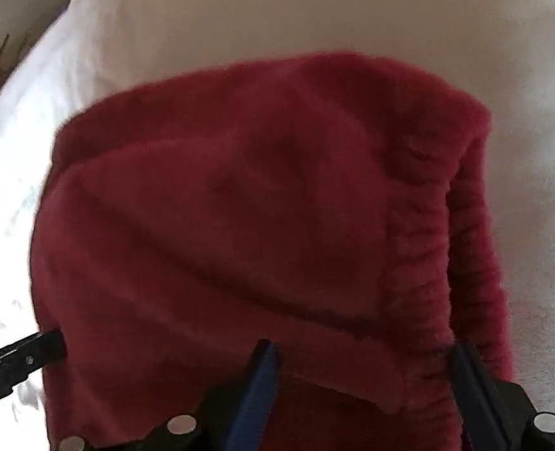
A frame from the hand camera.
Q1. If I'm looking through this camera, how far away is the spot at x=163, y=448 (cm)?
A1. 7.4

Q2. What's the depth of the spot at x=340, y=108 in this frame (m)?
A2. 0.148

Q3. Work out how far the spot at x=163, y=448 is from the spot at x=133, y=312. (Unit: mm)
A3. 99

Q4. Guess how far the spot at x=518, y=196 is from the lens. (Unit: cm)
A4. 16.4

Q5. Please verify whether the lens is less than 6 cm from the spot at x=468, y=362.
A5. No

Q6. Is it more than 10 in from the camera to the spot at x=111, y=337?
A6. No

